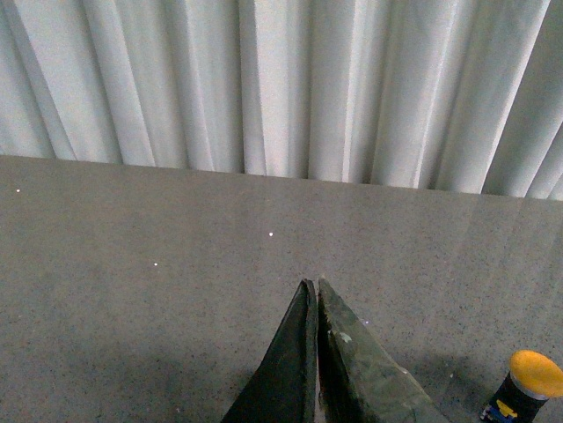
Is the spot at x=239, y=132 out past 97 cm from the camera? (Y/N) N
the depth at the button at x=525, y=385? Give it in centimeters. 24.8 cm
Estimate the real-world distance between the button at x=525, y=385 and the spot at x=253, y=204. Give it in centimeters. 45.6 cm
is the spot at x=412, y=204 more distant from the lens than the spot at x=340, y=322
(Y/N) Y
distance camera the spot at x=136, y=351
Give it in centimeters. 36.1 cm
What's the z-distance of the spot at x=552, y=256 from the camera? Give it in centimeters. 50.0 cm
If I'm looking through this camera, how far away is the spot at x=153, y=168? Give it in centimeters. 72.4 cm
